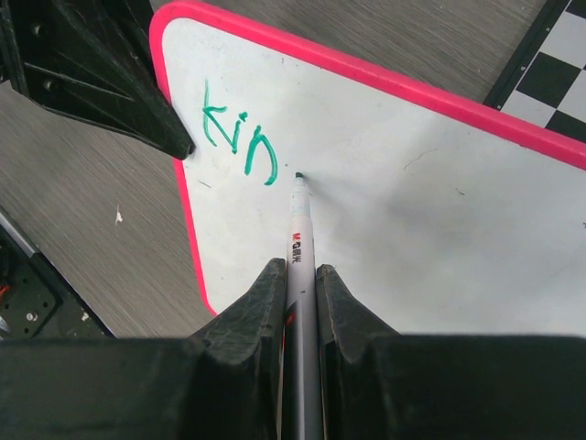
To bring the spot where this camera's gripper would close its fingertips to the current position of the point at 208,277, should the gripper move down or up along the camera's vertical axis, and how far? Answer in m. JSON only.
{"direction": "down", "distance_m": 0.024}

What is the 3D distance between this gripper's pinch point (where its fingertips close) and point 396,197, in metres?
0.055

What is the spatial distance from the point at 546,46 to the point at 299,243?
29.7 cm

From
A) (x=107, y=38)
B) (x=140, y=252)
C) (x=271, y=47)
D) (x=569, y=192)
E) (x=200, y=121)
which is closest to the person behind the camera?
(x=569, y=192)

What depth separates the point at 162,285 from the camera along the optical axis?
1.389ft

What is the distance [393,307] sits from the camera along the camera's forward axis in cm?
22.1

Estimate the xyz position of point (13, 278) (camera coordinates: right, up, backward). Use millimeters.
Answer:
(-327, -68, -473)

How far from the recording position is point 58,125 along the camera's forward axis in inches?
18.78

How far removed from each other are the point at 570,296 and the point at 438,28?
0.284 m

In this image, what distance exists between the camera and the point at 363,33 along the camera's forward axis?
372mm

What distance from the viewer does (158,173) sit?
1.417ft

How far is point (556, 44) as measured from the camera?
305 mm

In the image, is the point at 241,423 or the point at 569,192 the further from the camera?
the point at 569,192

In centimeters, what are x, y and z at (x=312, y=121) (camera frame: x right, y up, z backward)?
(0.8, 4.1, -16.5)

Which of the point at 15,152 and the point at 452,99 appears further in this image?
the point at 15,152

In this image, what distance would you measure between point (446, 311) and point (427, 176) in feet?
0.277

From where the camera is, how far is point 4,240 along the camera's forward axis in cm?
48.1

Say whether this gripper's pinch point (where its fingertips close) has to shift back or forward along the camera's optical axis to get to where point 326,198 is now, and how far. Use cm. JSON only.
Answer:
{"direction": "forward", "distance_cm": 4.2}

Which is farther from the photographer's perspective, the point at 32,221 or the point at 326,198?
the point at 32,221

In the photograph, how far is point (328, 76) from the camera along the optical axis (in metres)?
0.147

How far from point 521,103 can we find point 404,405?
346mm

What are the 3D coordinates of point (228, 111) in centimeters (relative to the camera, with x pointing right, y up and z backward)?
(-3.0, 5.0, -18.5)

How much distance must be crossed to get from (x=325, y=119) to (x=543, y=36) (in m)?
0.262

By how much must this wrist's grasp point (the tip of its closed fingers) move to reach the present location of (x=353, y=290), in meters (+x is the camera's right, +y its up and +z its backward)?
(0.032, -0.021, -0.078)

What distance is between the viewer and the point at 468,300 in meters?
0.189

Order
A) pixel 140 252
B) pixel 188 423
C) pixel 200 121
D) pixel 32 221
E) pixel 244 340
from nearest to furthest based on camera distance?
pixel 188 423, pixel 244 340, pixel 200 121, pixel 140 252, pixel 32 221

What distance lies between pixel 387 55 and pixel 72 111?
27.3 centimetres
